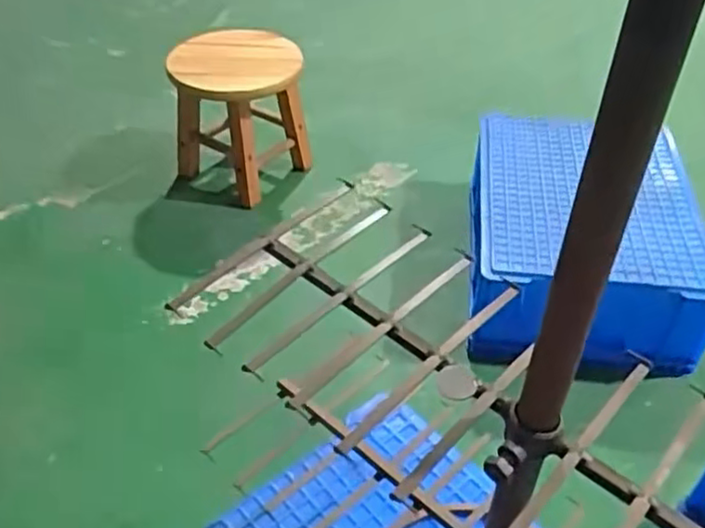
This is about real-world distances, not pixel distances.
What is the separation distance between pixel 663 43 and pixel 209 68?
3.792 feet

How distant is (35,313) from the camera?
115.7cm

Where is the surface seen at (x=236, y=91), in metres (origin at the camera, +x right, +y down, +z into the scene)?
(-0.200, -0.297, 1.205)

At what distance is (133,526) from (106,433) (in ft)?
0.539

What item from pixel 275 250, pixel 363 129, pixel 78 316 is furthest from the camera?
pixel 363 129

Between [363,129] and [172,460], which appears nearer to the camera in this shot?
[172,460]

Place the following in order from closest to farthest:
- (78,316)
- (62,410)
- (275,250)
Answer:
1. (275,250)
2. (62,410)
3. (78,316)

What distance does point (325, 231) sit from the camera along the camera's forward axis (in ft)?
4.314

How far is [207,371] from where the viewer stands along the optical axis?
104.0cm

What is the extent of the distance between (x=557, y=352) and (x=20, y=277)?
1097 millimetres

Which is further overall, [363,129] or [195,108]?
[363,129]

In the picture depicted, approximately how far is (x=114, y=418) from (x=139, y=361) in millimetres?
108

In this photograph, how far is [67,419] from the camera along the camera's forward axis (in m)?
1.012

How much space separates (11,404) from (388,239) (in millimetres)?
782

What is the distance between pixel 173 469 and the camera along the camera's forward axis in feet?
3.149

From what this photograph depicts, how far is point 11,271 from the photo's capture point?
4.072ft

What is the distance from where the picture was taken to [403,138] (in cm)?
184.1

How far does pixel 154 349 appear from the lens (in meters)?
1.117

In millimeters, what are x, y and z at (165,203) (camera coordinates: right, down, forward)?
(-377, -122, 1410)

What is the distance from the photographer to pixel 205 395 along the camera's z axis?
1027mm

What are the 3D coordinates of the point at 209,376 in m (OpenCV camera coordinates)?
(-0.213, 0.168, 1.036)

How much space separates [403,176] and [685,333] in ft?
2.251

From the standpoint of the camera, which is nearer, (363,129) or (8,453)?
(8,453)
